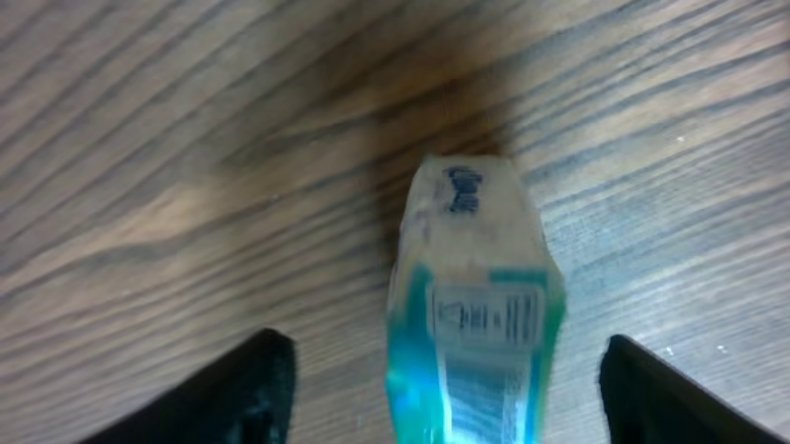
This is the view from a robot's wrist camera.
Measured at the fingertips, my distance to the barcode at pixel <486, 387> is 2 centimeters.
